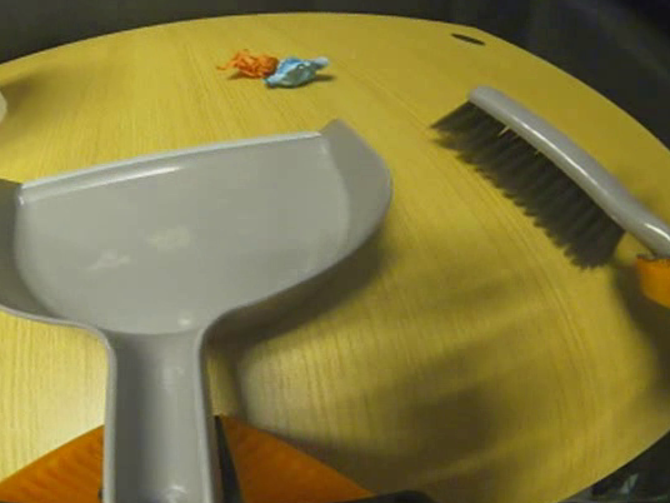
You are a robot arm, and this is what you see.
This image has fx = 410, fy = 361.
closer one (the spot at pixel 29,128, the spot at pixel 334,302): the spot at pixel 334,302
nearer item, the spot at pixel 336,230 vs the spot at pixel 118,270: the spot at pixel 118,270
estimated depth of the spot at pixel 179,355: 0.118 metres
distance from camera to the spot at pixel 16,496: 0.055 metres
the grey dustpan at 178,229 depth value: 0.190 metres
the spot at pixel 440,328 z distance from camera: 0.182 metres
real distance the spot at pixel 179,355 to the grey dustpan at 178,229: 0.094 metres
